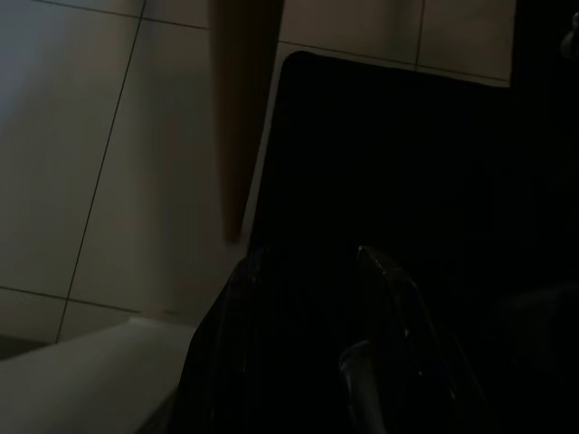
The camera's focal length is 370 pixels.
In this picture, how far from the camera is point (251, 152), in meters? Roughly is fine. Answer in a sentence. The distance from the camera to point (251, 152) is 0.41 m.
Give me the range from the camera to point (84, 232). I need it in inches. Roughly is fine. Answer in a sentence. The estimated depth of point (84, 232) from the camera is 28 in.
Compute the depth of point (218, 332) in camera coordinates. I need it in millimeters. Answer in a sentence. The distance between the lens and point (218, 332) is 74 mm.
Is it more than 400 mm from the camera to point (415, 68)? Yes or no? yes
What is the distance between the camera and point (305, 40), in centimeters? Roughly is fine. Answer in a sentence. From the viewpoint of this photo, point (305, 40) is 80 cm away.
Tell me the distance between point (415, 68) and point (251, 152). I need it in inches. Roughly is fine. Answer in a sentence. Going straight from point (415, 68) to point (251, 152) covers 22 in.
